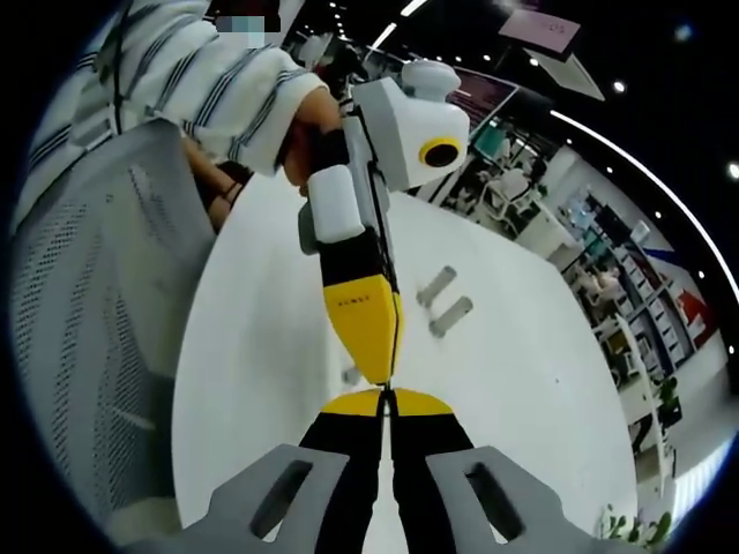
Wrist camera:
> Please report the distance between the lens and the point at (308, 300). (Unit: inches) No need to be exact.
10 in
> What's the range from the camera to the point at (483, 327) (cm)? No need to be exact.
36 cm
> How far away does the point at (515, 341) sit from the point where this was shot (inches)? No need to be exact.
15 in
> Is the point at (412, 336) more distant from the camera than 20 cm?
Yes
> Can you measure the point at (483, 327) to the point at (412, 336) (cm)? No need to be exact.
15 cm
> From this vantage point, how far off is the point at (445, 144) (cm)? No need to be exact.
13 cm
